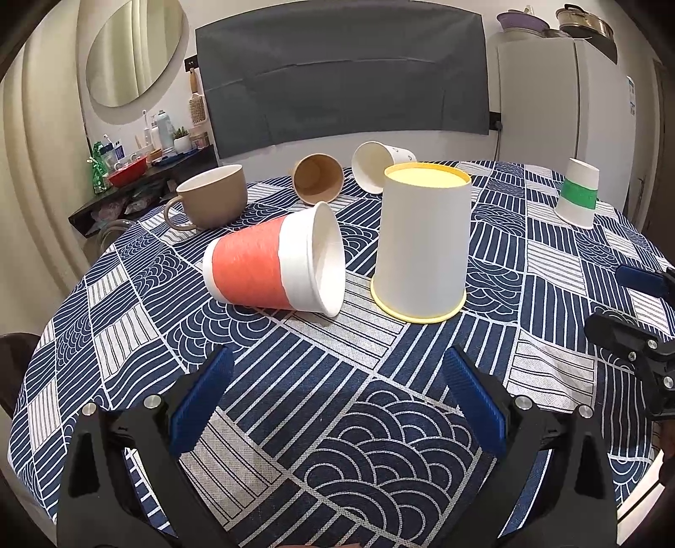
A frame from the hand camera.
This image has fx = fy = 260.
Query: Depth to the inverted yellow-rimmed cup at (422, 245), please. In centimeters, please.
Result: 14 centimeters
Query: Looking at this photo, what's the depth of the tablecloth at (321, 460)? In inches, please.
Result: 4 inches
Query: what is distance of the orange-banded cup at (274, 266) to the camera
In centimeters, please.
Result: 15 centimeters
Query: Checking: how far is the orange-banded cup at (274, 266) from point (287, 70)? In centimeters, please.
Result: 96 centimeters
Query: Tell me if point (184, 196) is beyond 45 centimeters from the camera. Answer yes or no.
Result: No
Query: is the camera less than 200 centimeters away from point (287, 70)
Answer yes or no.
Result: Yes
